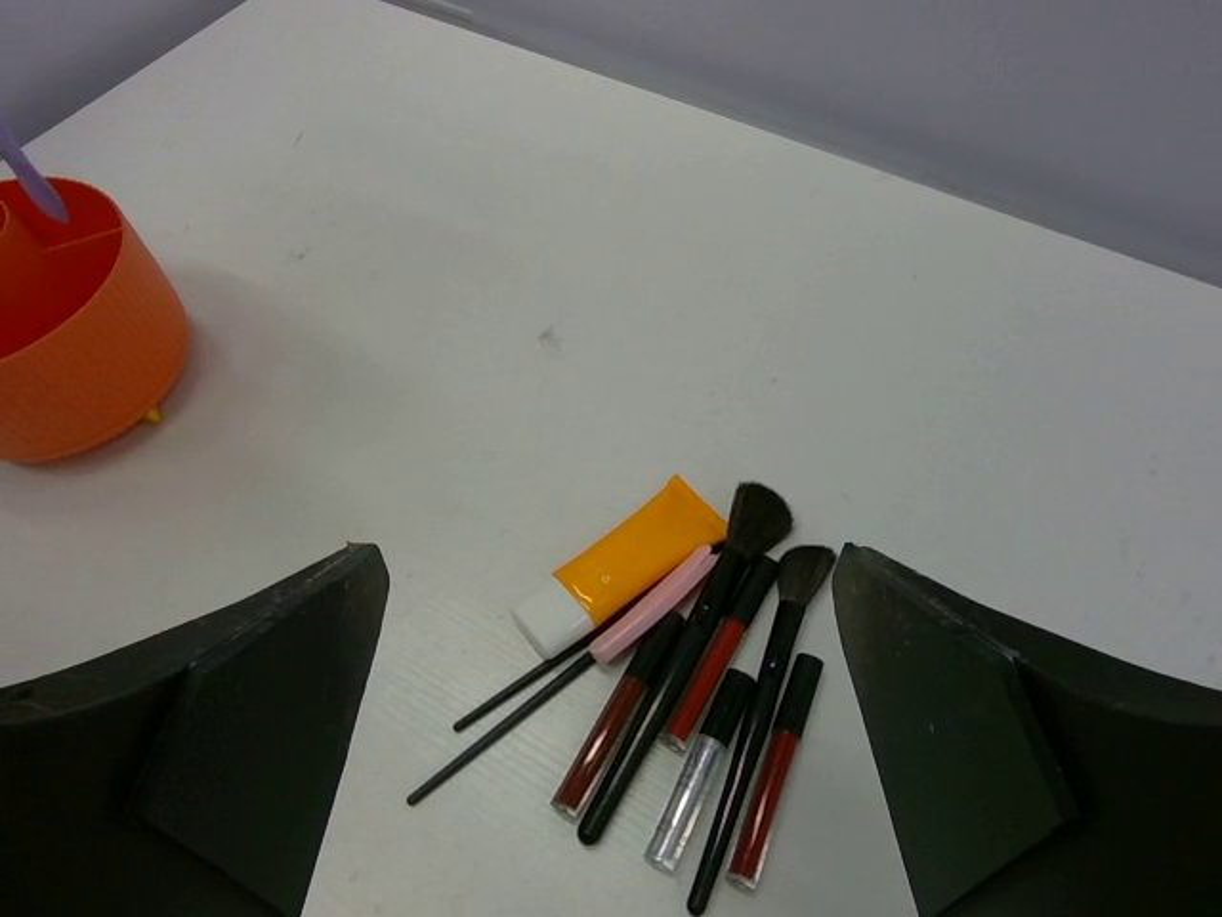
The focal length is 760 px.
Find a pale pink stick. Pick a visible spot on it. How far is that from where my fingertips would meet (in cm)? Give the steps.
Where the fingertips would meet: pixel (604, 561), depth ≈ 14.9 cm
Pale pink stick: pixel (684, 577), depth ≈ 36.5 cm
Forward = object depth - fingertip depth = 36.5 - 14.9 = 21.6 cm
Right of the fingertips ≈ 3.9 cm
Down from the fingertips ≈ 3.8 cm
Straight-line distance = sqrt(forward^2 + right^2 + down^2) = sqrt(21.6^2 + 3.9^2 + 3.8^2) = 22.3 cm
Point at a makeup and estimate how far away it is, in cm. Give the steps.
Location: (634, 554)
Edges: (531, 641), (704, 503)
Size in pixels = sqrt((704 - 531)^2 + (641 - 503)^2) = 221 px
True size ≈ 11.6 cm
Distance = focal length * true size / size in pixels = 760 * 11.6 / 221 = 39.9 cm
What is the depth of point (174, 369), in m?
0.439
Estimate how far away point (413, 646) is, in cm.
36.8
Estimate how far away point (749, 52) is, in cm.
58.7
